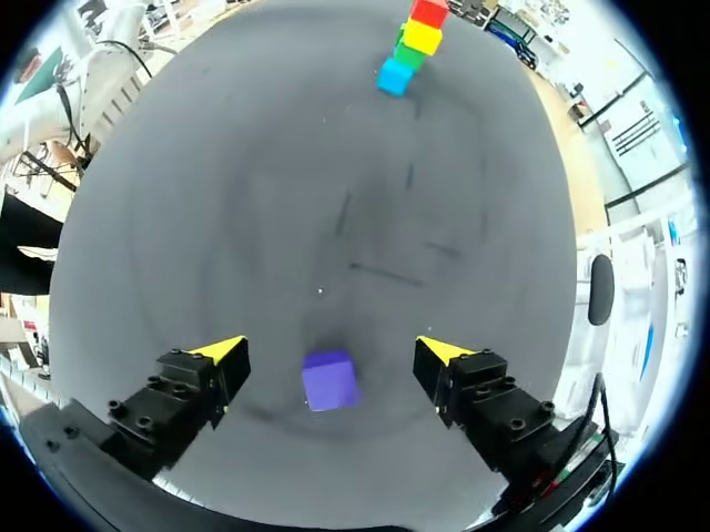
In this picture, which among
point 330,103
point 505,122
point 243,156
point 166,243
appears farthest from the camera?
point 505,122

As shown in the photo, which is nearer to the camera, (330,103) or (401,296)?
(401,296)

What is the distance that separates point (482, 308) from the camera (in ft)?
0.572

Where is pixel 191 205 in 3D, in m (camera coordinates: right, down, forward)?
(-0.121, -0.043, 0.161)

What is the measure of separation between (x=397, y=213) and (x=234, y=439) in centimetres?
22.7

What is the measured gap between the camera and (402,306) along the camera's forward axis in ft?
0.546

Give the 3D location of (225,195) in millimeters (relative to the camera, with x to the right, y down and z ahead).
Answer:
(-90, -50, 165)

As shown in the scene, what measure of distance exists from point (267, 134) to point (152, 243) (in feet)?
0.452

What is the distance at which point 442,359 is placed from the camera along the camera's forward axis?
0.080m

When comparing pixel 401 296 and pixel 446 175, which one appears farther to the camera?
pixel 446 175

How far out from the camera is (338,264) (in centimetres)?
16.7

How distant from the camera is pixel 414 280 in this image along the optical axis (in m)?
0.171

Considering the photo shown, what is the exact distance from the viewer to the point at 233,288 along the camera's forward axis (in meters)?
0.154

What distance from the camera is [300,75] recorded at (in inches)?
7.78

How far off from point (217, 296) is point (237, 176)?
0.313 ft

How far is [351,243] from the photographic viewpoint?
170mm

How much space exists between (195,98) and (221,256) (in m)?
0.196

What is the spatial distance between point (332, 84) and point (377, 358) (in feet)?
0.862

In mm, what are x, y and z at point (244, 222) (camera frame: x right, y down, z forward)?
(-71, -27, 164)

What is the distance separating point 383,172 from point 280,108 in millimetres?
118

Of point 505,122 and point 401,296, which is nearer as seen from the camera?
point 401,296

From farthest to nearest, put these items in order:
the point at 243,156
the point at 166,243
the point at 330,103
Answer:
1. the point at 330,103
2. the point at 243,156
3. the point at 166,243

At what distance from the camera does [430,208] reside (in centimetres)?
18.4
